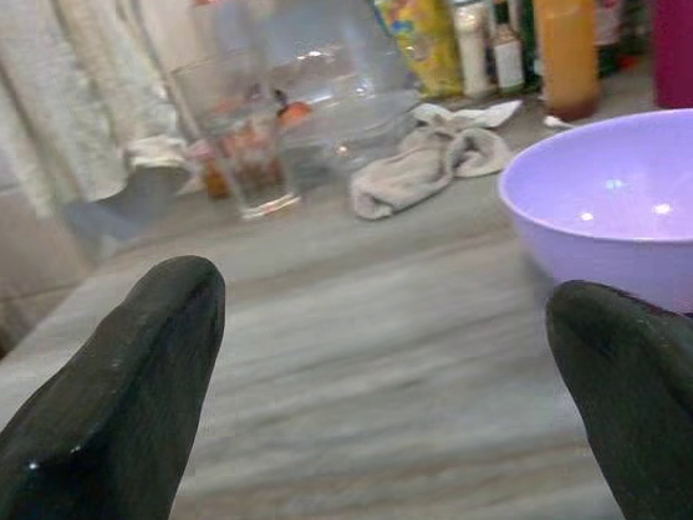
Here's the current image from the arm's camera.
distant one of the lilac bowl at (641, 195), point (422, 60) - point (422, 60)
